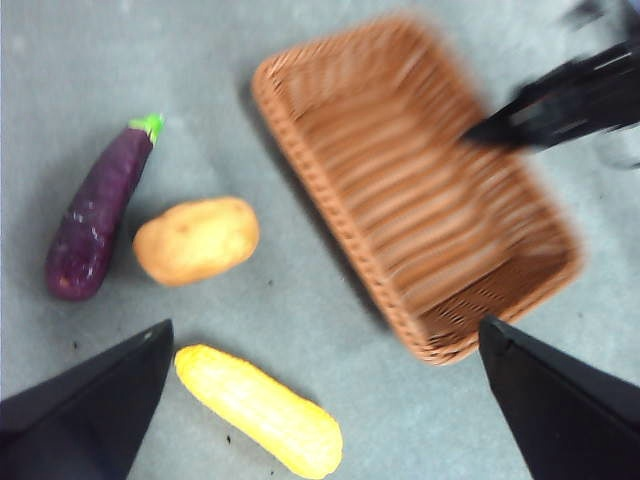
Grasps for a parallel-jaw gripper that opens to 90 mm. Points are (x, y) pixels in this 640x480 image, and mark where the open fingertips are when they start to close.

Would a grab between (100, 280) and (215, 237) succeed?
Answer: No

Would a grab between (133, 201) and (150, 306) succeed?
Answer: No

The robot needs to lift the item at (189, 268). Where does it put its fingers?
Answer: [[183, 201], [218, 290]]

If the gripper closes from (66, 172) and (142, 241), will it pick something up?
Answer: No

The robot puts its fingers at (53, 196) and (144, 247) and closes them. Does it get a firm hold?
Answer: No

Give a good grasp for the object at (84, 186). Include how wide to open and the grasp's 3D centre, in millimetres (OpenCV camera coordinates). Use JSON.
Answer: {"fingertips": [[70, 186], [146, 206]], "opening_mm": 55, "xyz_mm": [-170, -35, 354]}

